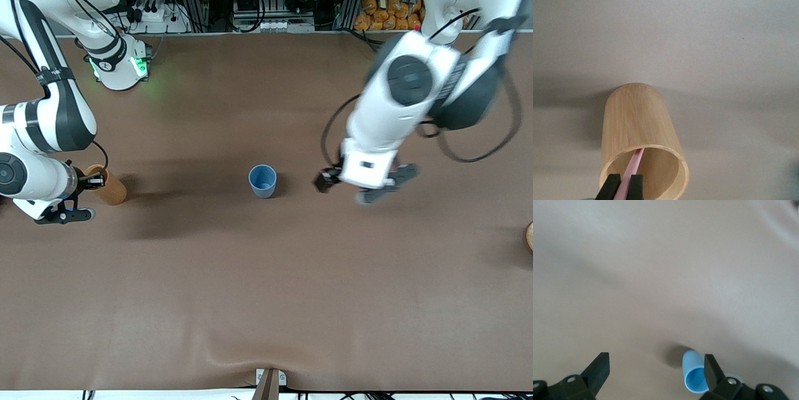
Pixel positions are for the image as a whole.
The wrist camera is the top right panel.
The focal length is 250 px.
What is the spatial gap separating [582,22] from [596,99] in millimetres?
96

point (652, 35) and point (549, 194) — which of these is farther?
point (549, 194)

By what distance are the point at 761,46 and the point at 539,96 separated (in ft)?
0.913

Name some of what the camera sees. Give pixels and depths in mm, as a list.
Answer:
- chopstick (624, 188): 144 mm
- brown cylindrical cup (641, 140): 202 mm

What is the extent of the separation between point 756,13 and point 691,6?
7.6 cm

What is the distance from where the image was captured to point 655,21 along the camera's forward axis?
0.276 m

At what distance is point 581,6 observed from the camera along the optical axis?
0.836 ft

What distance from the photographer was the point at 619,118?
24.2 cm

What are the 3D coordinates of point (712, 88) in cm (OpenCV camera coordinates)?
(5.9, -1.5, 32.9)

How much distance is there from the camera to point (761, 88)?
1.125 ft

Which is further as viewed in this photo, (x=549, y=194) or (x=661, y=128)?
(x=549, y=194)

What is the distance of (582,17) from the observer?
260mm

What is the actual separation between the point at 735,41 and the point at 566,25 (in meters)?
0.196

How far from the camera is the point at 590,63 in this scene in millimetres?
285

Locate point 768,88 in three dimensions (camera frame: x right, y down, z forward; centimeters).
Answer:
(13.4, -1.6, 34.4)

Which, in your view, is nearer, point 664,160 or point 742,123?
point 664,160

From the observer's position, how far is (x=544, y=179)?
14.02 inches

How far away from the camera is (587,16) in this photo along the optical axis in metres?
0.261
